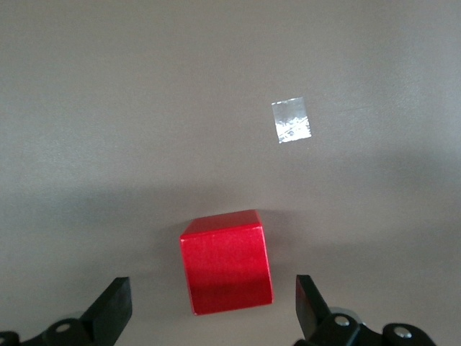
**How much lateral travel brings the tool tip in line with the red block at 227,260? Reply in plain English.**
The left-right offset of the red block at 227,260 with respect to the end effector is 0.3 in right.

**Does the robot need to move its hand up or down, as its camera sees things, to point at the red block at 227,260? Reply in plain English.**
Judging by the wrist camera, the tool tip reaches alignment with the red block at 227,260 by moving up.

